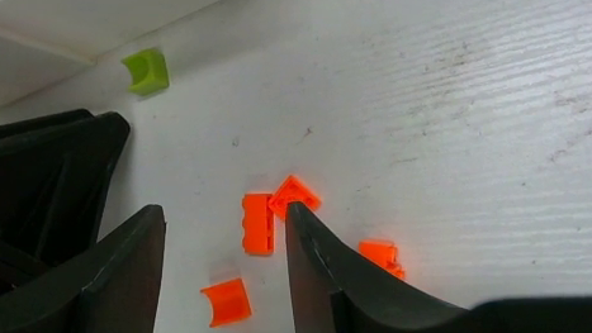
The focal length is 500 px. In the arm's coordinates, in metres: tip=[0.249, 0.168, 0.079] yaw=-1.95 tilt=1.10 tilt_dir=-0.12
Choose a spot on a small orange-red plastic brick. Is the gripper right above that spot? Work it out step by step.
Small orange-red plastic brick: at (292, 190)
Where the gripper would land: (295, 218)
Gap right in the image: about 0.001 m
Gap up in the image: about 0.011 m
Image right, in the arm's axes = (cos(yaw), sin(yaw)) = (cos(-1.95), sin(-1.95)) = (-0.370, -0.929)
Image up, in the arm's axes = (-sin(yaw), cos(yaw)) = (0.929, -0.370)
Move = gap right * image right + gap up * image up = 0.001 * (-0.370, -0.929) + 0.011 * (0.929, -0.370) = (0.010, -0.005) m
Target = tip + move = (0.249, 0.168) + (0.010, -0.005) = (0.259, 0.163) m
Length of the move = sqrt(0.010^2 + (-0.005)^2) = 0.011 m
Lined up (within 0.02 m)? 0.011 < 0.02, so yes
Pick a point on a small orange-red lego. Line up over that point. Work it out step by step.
Small orange-red lego: at (227, 296)
Where the gripper would land: (295, 218)
Gap right in the image: about -0.030 m
Gap up in the image: about -0.031 m
Image right, in the arm's axes = (cos(yaw), sin(yaw)) = (cos(-1.95), sin(-1.95)) = (-0.370, -0.929)
Image up, in the arm's axes = (-sin(yaw), cos(yaw)) = (0.929, -0.370)
Move = gap right * image right + gap up * image up = -0.030 * (-0.370, -0.929) + (-0.031) * (0.929, -0.370) = (-0.018, 0.039) m
Target = tip + move = (0.249, 0.168) + (-0.018, 0.039) = (0.231, 0.207) m
Length of the move = sqrt((-0.018)^2 + 0.039^2) = 0.043 m
Already lined up (within 0.02 m)? 0.043 >= 0.02, so no
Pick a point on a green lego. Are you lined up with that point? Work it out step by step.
Green lego: at (147, 63)
Where the gripper would land: (295, 218)
Gap right in the image: about -0.064 m
Gap up in the image: about 0.071 m
Image right, in the arm's axes = (cos(yaw), sin(yaw)) = (cos(-1.95), sin(-1.95)) = (-0.370, -0.929)
Image up, in the arm's axes = (-sin(yaw), cos(yaw)) = (0.929, -0.370)
Move = gap right * image right + gap up * image up = -0.064 * (-0.370, -0.929) + 0.071 * (0.929, -0.370) = (0.090, 0.033) m
Target = tip + move = (0.249, 0.168) + (0.090, 0.033) = (0.339, 0.201) m
Length of the move = sqrt(0.090^2 + 0.033^2) = 0.096 m
Lined up (within 0.02 m)? 0.096 >= 0.02, so no
